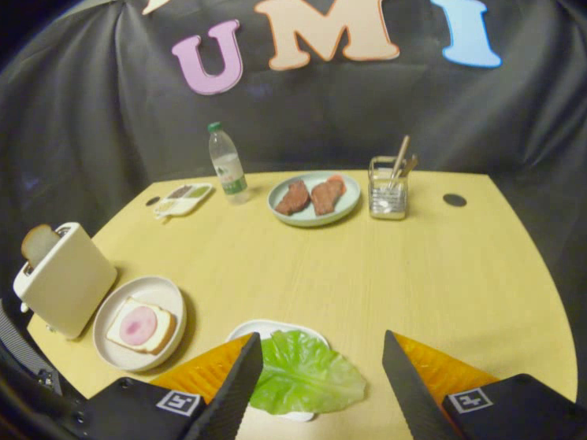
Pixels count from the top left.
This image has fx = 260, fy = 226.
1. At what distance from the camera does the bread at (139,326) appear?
about 34 centimetres
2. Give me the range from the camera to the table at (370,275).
about 38 centimetres
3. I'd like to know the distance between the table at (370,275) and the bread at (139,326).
about 39 centimetres
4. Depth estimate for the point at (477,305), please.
about 28 centimetres
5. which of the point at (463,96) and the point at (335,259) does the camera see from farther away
the point at (463,96)
